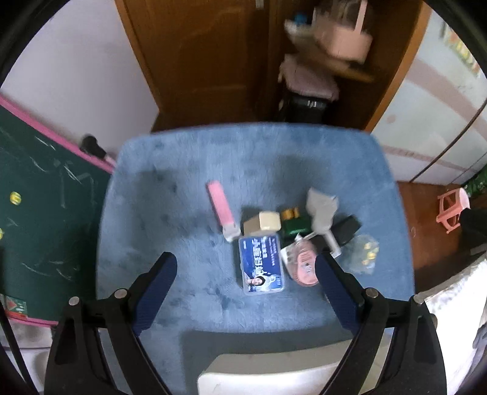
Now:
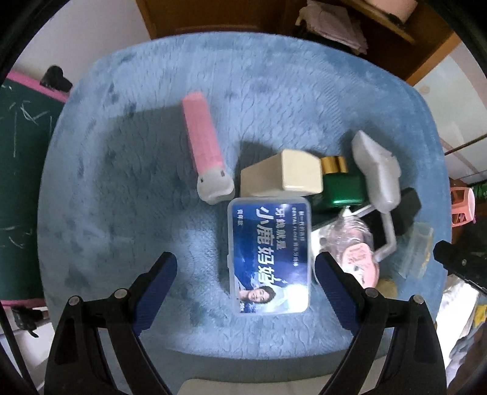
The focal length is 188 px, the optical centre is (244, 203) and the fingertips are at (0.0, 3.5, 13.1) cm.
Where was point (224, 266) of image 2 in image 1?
[239, 273]
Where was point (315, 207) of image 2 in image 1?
[284, 237]
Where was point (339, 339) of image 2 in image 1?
[317, 317]
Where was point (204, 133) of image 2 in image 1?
[222, 205]
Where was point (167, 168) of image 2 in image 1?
[203, 223]
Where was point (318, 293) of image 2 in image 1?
[294, 283]
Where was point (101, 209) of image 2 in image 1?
[162, 249]
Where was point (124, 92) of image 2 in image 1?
[166, 175]
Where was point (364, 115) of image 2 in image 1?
[317, 174]
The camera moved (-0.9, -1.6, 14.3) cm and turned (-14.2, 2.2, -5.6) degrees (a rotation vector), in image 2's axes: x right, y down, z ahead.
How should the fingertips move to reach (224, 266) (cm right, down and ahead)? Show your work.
In image 1: (239, 273)
Lens distortion: small
Corrected for the turn = (239, 273) rotated by (14.2, -2.2, 5.6) degrees = (228, 223)
Shift in y = 223 - 266 = -43 px
Pixels from centre = 223 - 203 = 20 px
Depth = (focal length * move down - pixels from centre * move ahead) / shift = (188 * (-1.6) - 20 * 14.3) / (-43) = (-300.8 - 286) / (-43) = -586.8 / (-43) = 13.6 cm
Right of the camera ≈ -1.5 cm
Down from the camera ≈ 4.9 cm
From the fingertips = (right, down, depth) - fingertips = (-1.5, 4.9, 13.6) - (0.0, 3.5, 13.1) = (-1.5, 1.4, 0.5) cm
Between the fingers? maybe
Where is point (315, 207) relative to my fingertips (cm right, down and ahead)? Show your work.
In image 1: (284, 237)
Lens distortion: small
Corrected for the turn = (284, 237) rotated by (14.2, -2.2, 5.6) degrees = (275, 193)
Shift in x = 275 - 315 = -40 px
Pixels from centre = 275 - 244 = 31 px
Depth = (focal length * move right - pixels from centre * move ahead) / shift = (188 * (-0.9) - 31 * 14.3) / (-40) = (-169.2 - 443.3) / (-40) = -612.5 / (-40) = 15.3 cm
Right of the camera ≈ 6.1 cm
Down from the camera ≈ 0.4 cm
From the fingertips = (right, down, depth) - fingertips = (6.1, 0.4, 15.3) - (0.0, 3.5, 13.1) = (6.1, -3.1, 2.2) cm
Between the fingers? no
